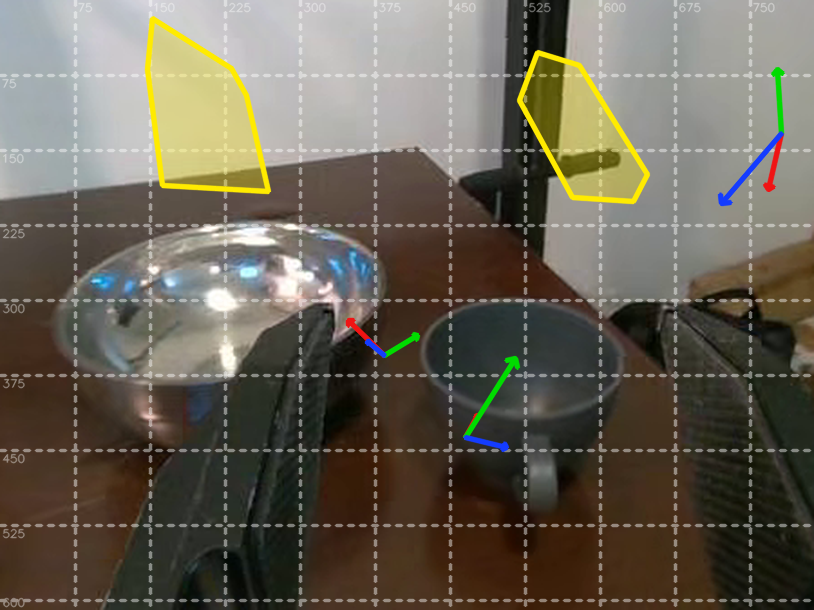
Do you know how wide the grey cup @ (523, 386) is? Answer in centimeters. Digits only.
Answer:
8.9
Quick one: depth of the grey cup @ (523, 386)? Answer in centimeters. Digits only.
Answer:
36.7
